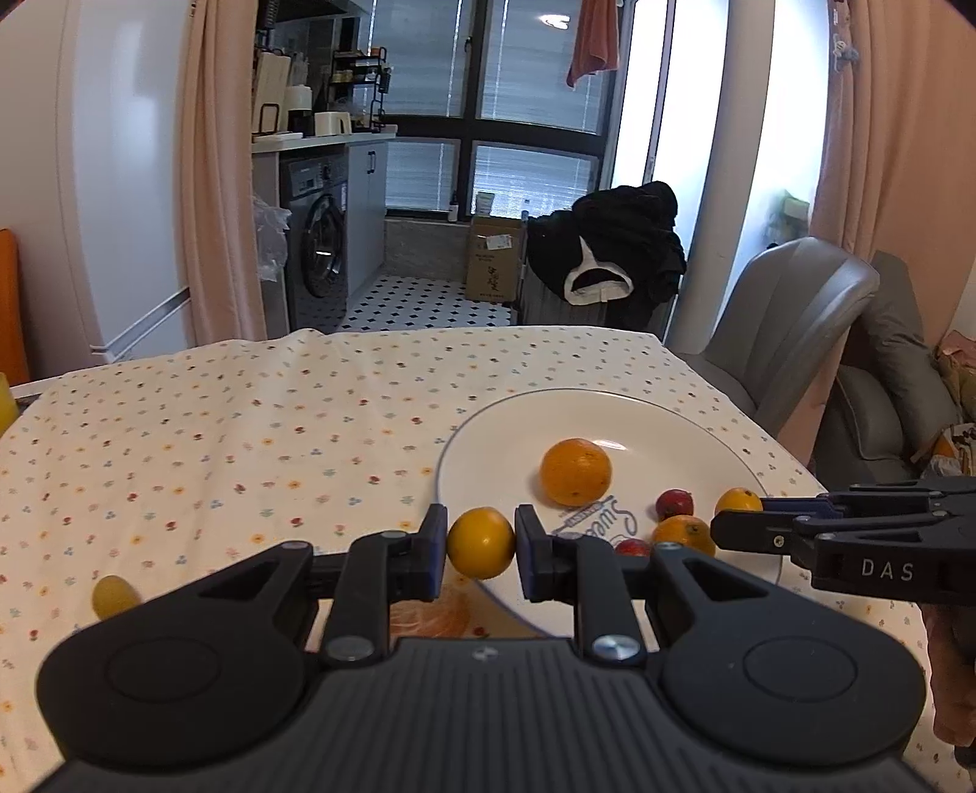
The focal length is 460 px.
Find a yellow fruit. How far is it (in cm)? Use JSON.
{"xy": [574, 472], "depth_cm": 25.4}
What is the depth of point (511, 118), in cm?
223.8
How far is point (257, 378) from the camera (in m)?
0.34
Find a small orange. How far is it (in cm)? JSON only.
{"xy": [743, 499], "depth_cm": 18.4}
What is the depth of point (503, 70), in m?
2.07
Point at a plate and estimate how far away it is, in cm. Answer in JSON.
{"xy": [489, 463], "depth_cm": 27.4}
